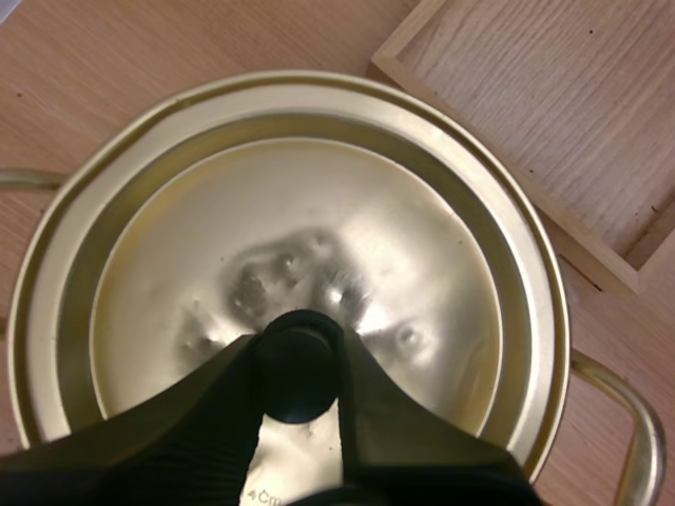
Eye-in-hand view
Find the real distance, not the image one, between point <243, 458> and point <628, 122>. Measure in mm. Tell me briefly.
About 222 millimeters.
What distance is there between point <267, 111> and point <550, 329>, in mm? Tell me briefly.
112 millimeters or so.
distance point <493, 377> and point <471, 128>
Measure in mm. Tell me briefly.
Roughly 117 millimeters in a straight line.
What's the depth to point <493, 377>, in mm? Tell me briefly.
About 138 millimeters.
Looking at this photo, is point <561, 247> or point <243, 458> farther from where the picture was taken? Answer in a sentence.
Point <561, 247> is farther.
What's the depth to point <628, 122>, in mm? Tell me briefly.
Looks like 198 millimeters.
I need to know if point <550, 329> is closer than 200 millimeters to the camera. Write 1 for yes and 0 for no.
1
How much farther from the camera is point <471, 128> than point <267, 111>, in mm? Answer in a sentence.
Point <471, 128> is 70 millimeters farther back.
